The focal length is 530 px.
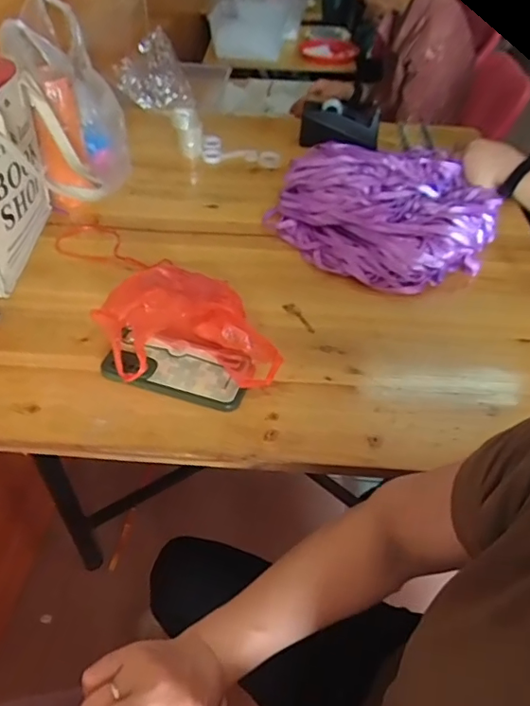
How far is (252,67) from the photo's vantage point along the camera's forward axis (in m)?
2.05

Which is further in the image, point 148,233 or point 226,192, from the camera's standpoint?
point 226,192

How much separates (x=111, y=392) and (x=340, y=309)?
0.31 m

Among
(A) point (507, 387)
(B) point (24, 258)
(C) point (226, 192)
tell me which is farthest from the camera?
(C) point (226, 192)

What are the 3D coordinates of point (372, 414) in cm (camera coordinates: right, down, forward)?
(11.7, 6.7, 57.8)

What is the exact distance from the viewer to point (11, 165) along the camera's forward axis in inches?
26.11

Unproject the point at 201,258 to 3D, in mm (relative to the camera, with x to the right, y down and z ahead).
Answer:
(-92, -136, 769)

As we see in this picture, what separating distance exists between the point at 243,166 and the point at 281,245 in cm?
27.3

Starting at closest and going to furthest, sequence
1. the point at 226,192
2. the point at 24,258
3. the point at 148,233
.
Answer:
the point at 24,258, the point at 148,233, the point at 226,192

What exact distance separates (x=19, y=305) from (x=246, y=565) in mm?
465

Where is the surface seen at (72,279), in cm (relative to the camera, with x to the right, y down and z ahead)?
(-26.3, -10.0, 72.7)

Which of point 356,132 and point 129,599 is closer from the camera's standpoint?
point 356,132

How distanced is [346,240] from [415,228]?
0.10 metres

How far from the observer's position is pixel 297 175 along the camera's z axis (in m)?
0.83

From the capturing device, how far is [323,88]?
70.93 inches

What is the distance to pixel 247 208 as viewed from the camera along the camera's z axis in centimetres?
87.5

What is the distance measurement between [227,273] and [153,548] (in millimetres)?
800

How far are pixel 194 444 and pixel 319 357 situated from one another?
0.19 meters

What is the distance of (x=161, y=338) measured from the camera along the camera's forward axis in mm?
622

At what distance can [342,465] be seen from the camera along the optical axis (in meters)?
0.53

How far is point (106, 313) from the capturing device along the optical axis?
0.63m

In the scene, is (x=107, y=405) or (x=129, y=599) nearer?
(x=107, y=405)

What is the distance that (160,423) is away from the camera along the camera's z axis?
552mm
